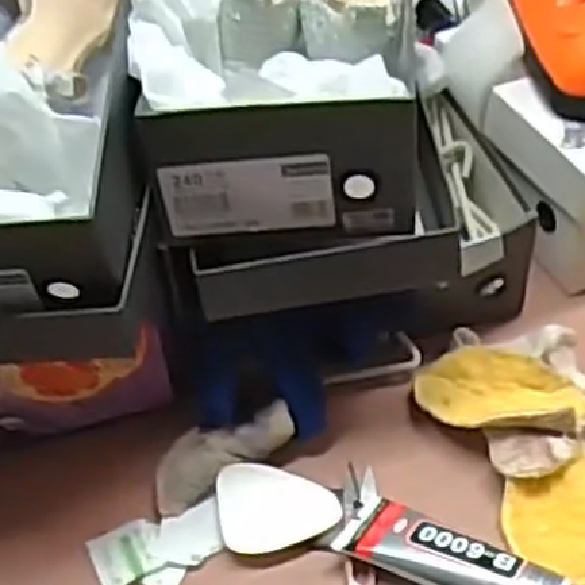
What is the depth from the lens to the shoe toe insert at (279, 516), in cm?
67.1
